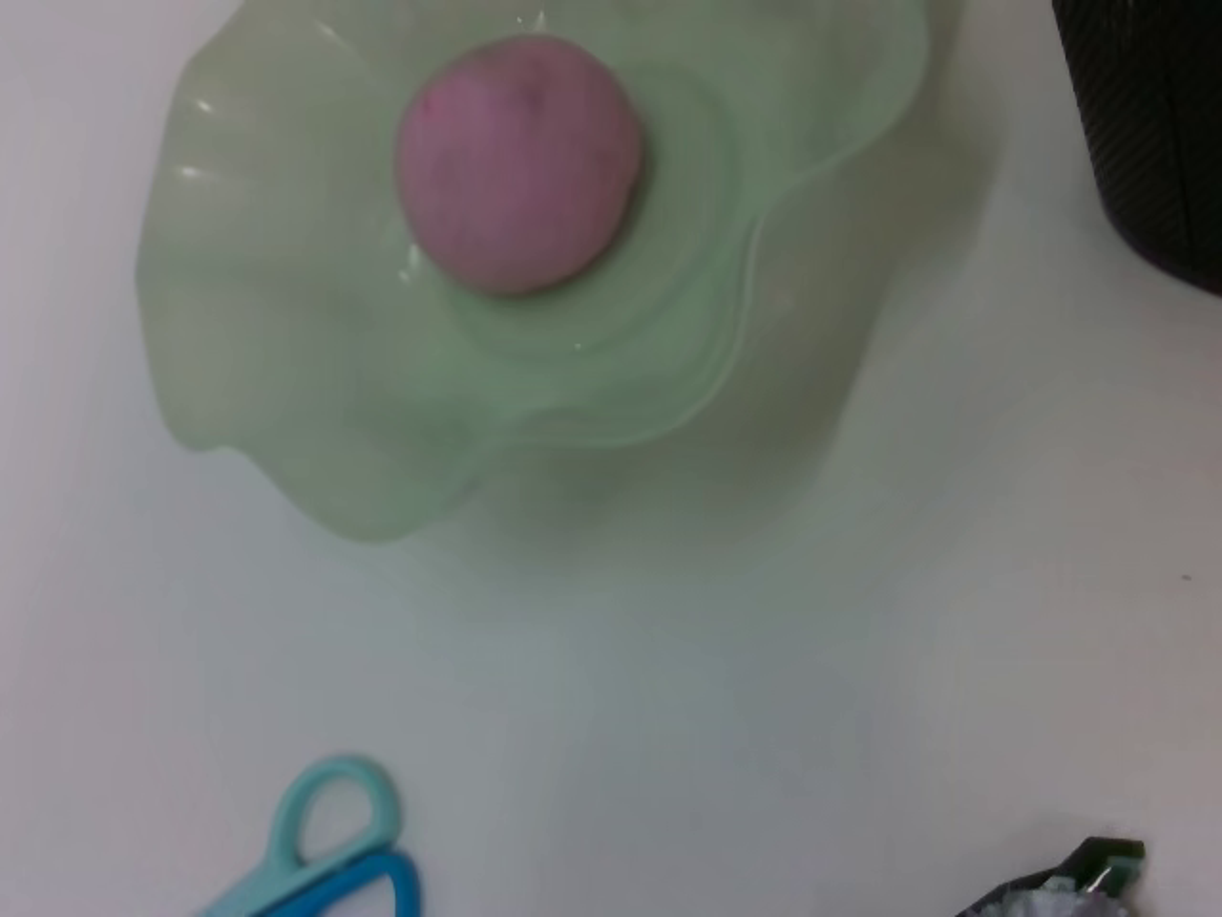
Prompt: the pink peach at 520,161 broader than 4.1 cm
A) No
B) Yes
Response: B)

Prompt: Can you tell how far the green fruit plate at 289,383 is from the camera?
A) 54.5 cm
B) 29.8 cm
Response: B)

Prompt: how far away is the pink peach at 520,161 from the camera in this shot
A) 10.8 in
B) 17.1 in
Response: A)

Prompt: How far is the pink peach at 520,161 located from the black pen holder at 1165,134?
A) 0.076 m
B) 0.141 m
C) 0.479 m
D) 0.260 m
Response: B)

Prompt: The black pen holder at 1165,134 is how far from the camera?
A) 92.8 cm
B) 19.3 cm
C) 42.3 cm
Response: B)

